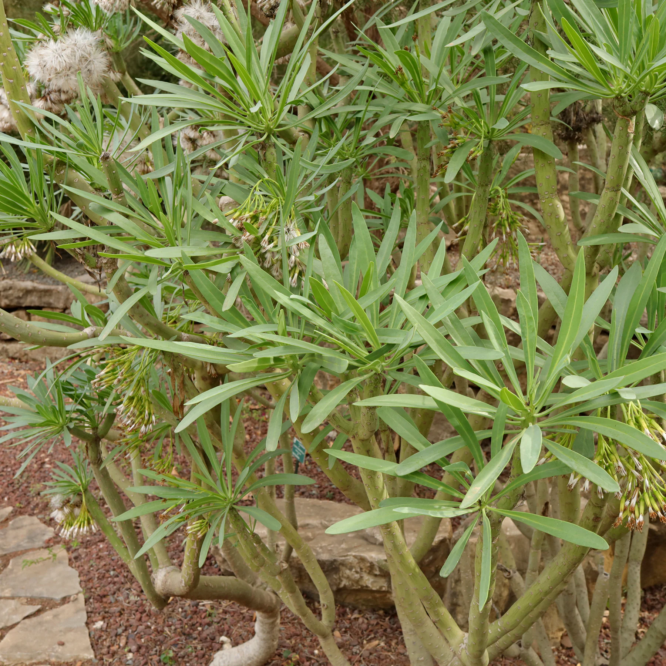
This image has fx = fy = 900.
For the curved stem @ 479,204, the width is 2.1 cm.
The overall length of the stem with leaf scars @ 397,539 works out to 34.0 cm.
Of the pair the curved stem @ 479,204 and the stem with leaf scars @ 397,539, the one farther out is the curved stem.
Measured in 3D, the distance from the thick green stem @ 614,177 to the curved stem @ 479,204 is 28.4 cm.
